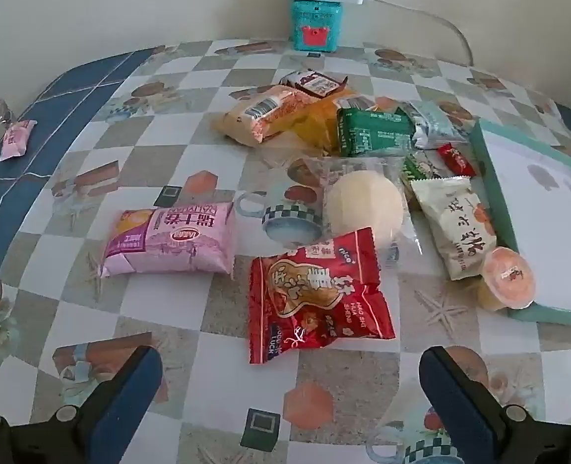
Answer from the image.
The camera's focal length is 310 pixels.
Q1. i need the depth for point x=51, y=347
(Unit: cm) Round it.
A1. About 17 cm.

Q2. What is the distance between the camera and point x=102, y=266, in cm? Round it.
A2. About 19 cm.

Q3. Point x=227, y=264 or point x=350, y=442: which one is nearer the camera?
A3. Point x=350, y=442.

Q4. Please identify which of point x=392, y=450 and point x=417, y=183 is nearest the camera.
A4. Point x=392, y=450.

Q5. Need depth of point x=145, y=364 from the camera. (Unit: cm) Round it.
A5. About 9 cm.

